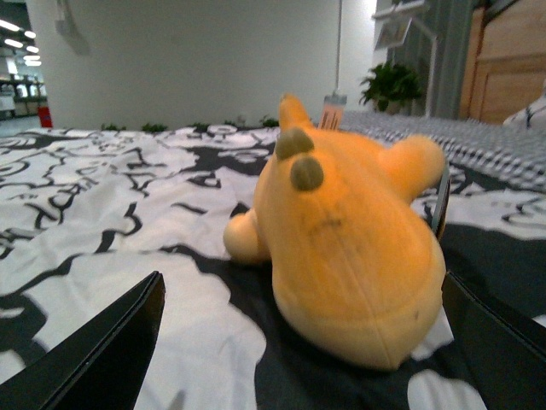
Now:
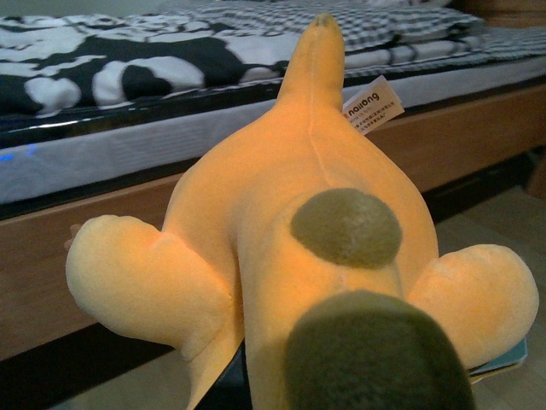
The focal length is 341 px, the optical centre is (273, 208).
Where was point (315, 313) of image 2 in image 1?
moved
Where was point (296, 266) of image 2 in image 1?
moved
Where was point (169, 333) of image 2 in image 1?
moved
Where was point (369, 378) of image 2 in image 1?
on the gripper
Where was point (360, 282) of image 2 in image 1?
moved
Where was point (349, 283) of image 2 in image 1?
moved
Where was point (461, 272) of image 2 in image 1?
moved
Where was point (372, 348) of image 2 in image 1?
on the gripper
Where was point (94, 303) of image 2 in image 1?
moved
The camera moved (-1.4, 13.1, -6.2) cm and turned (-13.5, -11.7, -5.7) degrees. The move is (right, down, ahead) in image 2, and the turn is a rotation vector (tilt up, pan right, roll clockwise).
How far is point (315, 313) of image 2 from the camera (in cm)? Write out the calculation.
Same point in image 1: it moved, so can't triangulate
Depth by eye ≈ 5.3 cm
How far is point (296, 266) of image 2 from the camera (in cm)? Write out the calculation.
Same point in image 1: it moved, so can't triangulate
Depth by eye ≈ 6.0 cm
